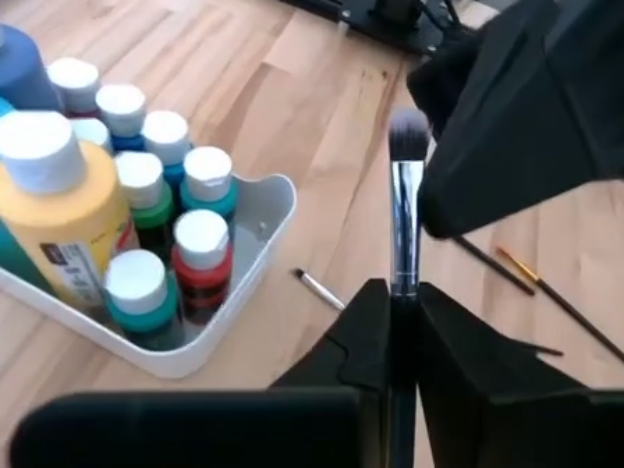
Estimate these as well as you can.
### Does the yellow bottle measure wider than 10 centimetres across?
no

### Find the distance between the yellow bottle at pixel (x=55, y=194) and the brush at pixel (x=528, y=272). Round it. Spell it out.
thirty-six centimetres

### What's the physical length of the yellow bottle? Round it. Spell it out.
eight centimetres

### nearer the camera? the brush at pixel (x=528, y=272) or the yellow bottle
the yellow bottle

